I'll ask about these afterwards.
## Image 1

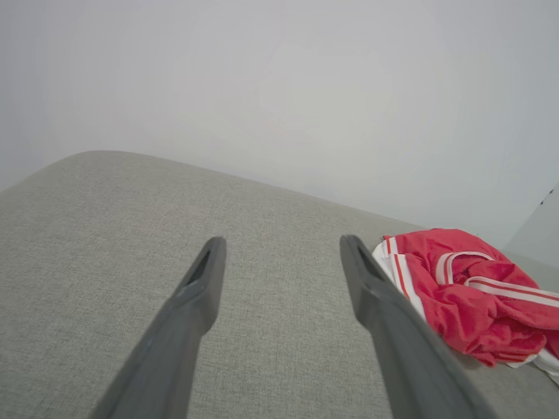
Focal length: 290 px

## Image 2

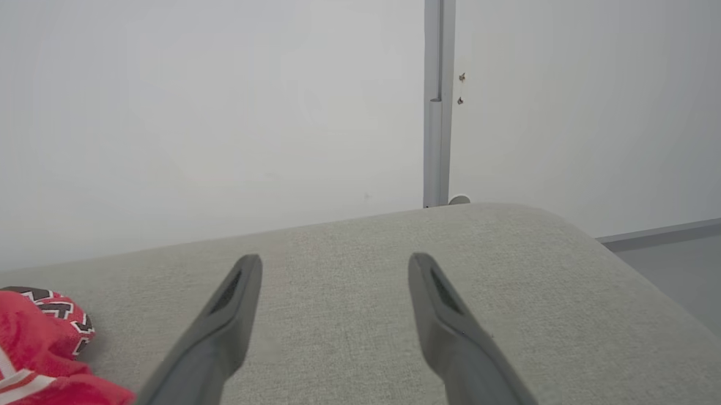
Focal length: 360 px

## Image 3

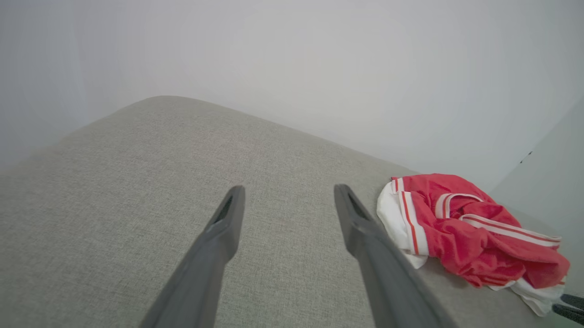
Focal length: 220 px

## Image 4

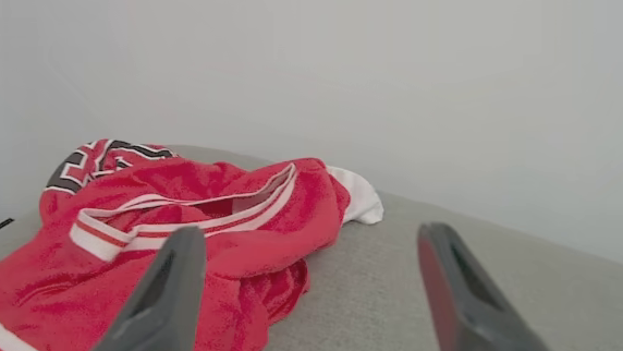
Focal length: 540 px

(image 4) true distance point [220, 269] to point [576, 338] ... 25 cm
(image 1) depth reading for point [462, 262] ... 33 cm
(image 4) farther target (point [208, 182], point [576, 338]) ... point [208, 182]
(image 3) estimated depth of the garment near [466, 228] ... 25 cm
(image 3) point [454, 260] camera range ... 23 cm
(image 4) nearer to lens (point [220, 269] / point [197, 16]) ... point [220, 269]
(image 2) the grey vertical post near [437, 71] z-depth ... 65 cm
